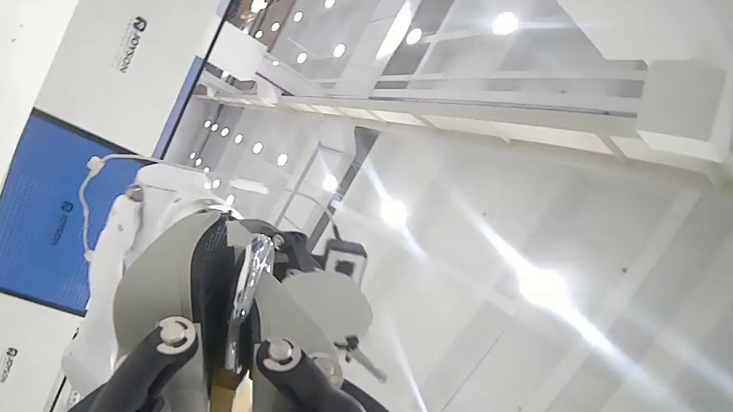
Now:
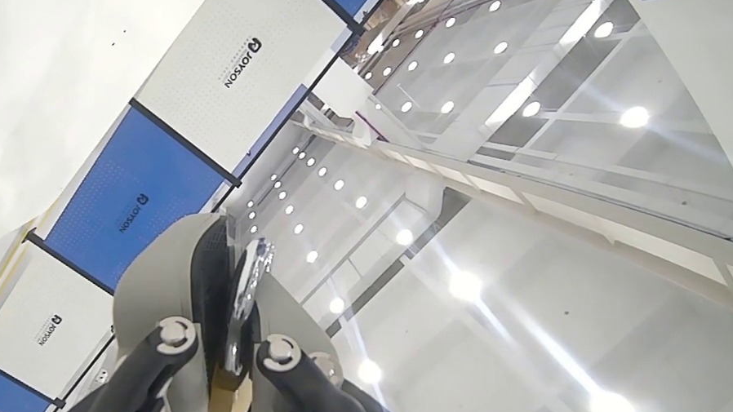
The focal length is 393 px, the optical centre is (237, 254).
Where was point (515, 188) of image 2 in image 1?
[416, 113]
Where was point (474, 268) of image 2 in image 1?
[397, 195]
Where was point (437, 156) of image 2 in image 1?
[340, 99]
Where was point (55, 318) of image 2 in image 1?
[10, 351]
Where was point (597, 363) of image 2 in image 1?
[520, 250]
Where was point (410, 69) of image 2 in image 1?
[296, 20]
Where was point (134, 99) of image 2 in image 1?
[34, 108]
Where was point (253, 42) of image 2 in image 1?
[138, 22]
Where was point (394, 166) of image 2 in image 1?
[304, 118]
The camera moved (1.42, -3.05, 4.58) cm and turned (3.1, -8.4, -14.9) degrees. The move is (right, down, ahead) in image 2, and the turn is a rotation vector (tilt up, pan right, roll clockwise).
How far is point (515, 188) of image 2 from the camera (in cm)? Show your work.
Match in image 1: (416, 113)
Lens distortion: too large to triangulate
Depth: about 672.3 cm
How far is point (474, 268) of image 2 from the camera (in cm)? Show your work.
Match in image 1: (397, 195)
Lens distortion: small
Without the rotation = (397, 195) rotated by (-3.1, 8.4, 14.9) degrees = (476, 267)
Shift in x = 476 - 474 = 2 px, too small to triangulate
Depth: about 759.9 cm
